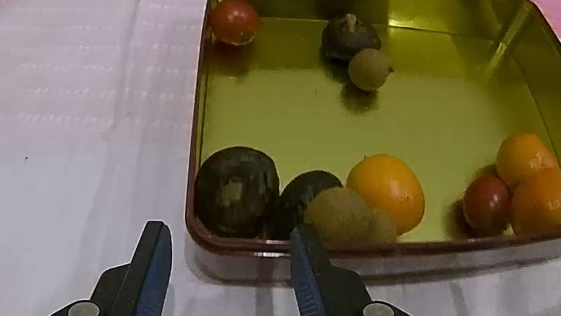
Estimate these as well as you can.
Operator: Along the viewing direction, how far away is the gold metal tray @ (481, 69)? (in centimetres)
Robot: 25.5
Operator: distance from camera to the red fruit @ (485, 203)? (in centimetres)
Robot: 17.5
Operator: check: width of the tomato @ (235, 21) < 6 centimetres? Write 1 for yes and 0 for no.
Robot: 1
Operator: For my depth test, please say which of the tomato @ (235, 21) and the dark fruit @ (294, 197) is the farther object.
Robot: tomato
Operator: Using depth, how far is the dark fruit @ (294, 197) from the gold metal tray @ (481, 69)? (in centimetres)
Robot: 19.5
